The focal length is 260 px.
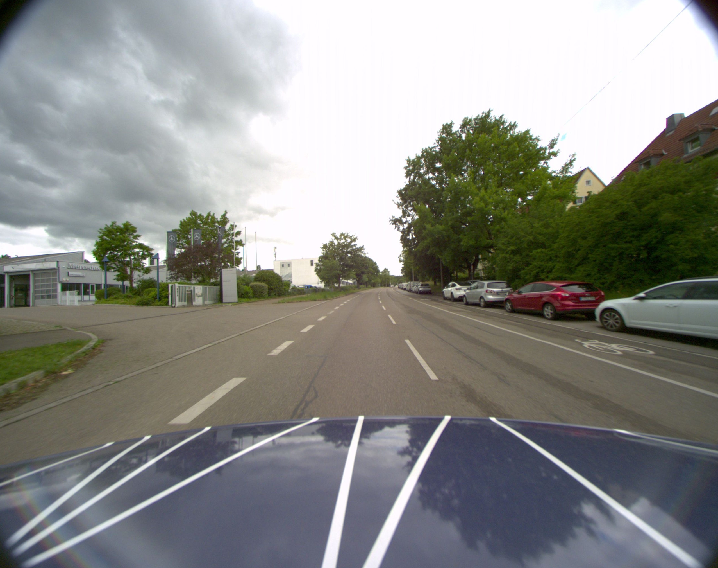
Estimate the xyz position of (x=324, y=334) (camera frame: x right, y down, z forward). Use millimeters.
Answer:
(-1212, 1783, 8944)

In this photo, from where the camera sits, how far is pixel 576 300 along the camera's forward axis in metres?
8.84

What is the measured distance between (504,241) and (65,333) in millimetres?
22628

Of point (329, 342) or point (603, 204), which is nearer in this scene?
point (329, 342)

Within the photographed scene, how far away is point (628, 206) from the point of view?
950 centimetres

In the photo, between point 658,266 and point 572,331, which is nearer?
point 572,331

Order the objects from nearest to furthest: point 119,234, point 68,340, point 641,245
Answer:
point 68,340, point 641,245, point 119,234

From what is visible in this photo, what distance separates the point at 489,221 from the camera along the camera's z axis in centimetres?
2186

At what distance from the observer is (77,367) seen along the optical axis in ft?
18.1

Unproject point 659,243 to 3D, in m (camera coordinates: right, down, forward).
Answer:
(11.45, -1.52, 9.63)

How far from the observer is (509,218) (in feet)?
62.7

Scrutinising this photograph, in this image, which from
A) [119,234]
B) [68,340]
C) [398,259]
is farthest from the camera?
[398,259]

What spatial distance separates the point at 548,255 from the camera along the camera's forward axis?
585 inches

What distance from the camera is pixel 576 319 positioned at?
10.0 m

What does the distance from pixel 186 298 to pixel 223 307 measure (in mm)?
3524

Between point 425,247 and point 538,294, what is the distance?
17448mm

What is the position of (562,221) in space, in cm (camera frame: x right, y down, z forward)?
(1178, -360, 1469)

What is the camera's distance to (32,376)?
180 inches

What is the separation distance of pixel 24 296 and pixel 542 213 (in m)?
62.8

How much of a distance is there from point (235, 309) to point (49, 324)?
8441 mm

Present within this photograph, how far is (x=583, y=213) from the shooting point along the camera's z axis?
12.6m

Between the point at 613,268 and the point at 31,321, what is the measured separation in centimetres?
2572

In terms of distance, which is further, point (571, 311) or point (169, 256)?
point (169, 256)
